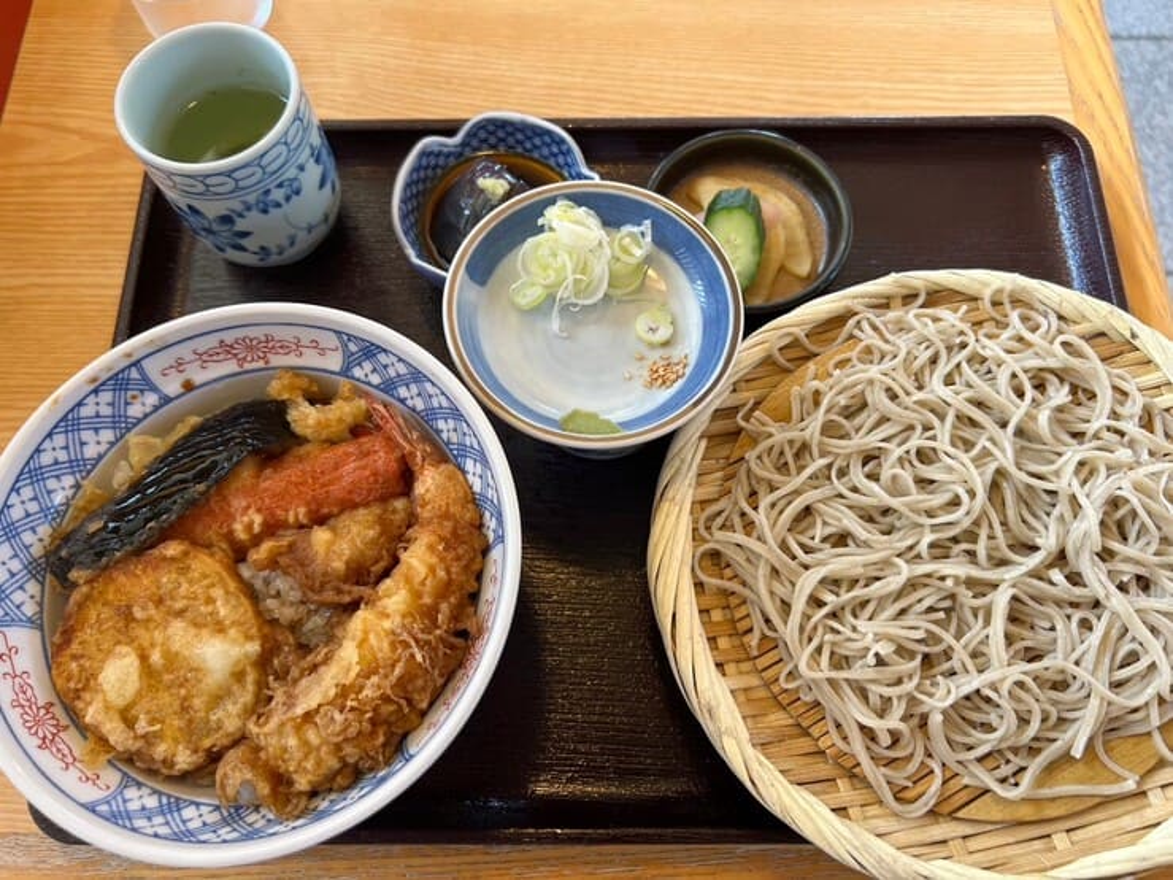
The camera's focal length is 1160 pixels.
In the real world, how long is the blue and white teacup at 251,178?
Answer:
9.9 cm
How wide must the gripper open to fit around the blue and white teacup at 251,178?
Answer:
6.6 cm
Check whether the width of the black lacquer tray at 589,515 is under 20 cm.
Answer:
no
